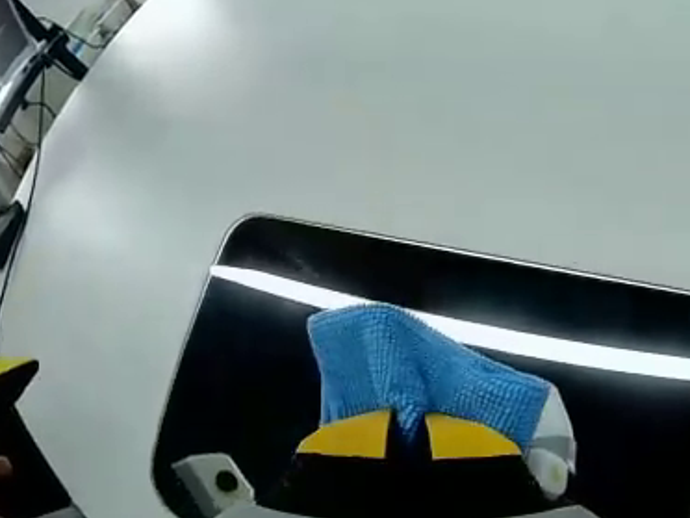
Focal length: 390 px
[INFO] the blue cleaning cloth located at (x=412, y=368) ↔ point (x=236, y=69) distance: 0.270 metres
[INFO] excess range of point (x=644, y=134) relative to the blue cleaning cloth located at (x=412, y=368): 0.023 metres
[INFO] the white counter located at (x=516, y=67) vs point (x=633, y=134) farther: The white counter located at (x=516, y=67)
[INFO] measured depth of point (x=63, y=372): 0.235 metres
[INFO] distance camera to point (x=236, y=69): 0.279 metres
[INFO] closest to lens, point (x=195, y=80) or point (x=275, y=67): Point (x=275, y=67)
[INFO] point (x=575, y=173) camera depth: 0.145 metres
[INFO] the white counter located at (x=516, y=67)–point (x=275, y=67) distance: 0.168 metres
